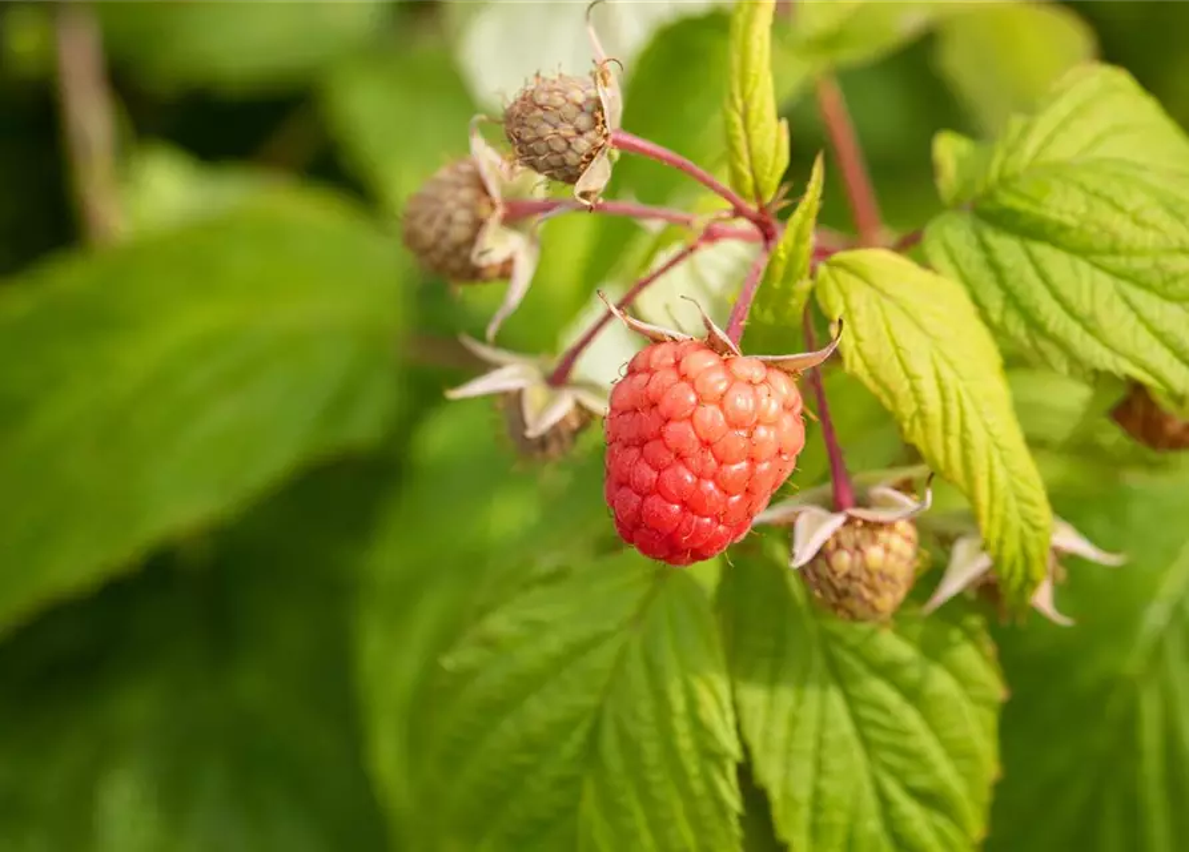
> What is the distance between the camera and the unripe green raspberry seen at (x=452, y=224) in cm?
17.9 centimeters
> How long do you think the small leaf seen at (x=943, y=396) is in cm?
3.4 centimeters
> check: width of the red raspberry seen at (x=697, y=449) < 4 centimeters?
yes
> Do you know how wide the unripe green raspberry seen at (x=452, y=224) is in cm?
1.2 centimeters
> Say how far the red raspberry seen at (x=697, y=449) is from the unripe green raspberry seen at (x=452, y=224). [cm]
4.1 centimeters
